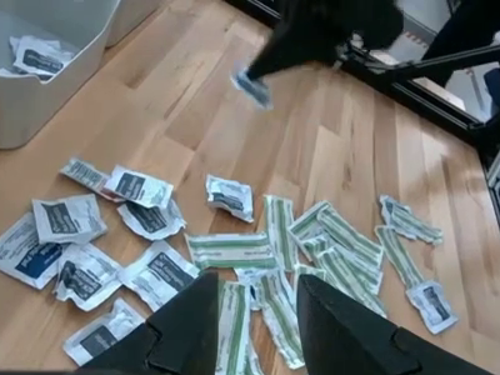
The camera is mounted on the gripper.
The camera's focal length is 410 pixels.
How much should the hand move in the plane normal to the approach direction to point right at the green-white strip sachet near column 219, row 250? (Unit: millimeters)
The sideways and vertical offset from the gripper's axis to the green-white strip sachet near column 219, row 250 is 17 millimeters left and 87 millimeters down.
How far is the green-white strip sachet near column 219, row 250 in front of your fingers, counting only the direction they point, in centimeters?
Looks like 23.6 centimeters.
